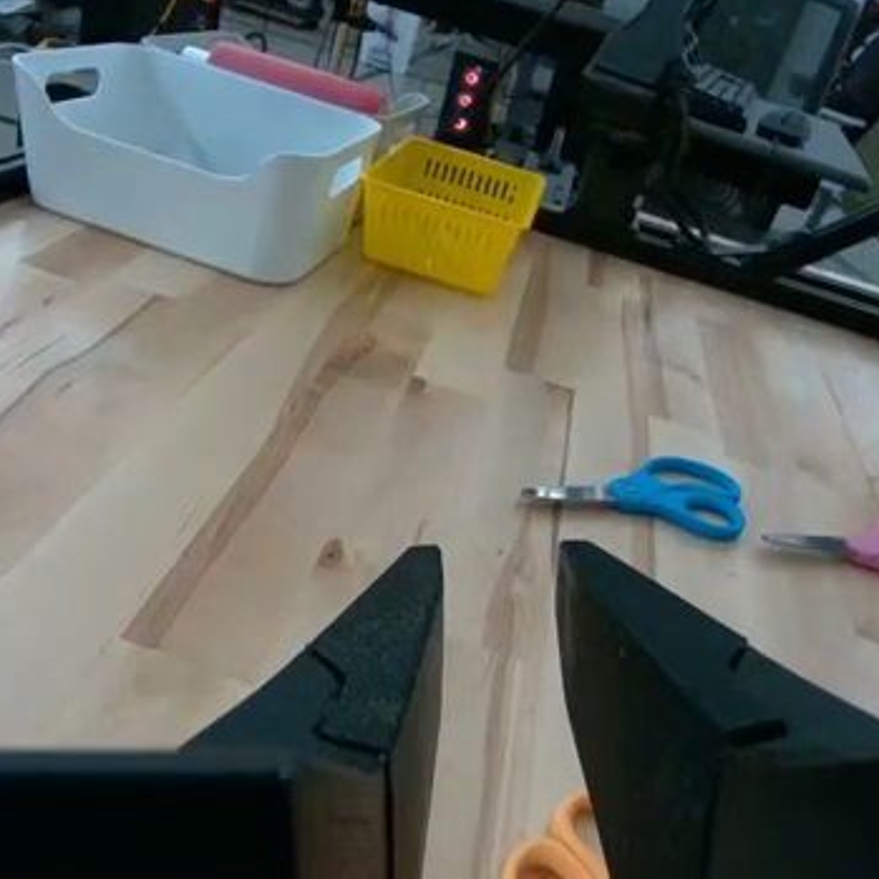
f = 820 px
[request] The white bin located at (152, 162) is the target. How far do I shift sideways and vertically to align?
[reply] 0.165 m to the left / 0.043 m up
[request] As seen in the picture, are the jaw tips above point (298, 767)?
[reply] yes
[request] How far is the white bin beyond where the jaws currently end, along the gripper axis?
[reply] ~0.384 m
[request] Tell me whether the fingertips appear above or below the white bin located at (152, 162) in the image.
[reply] below
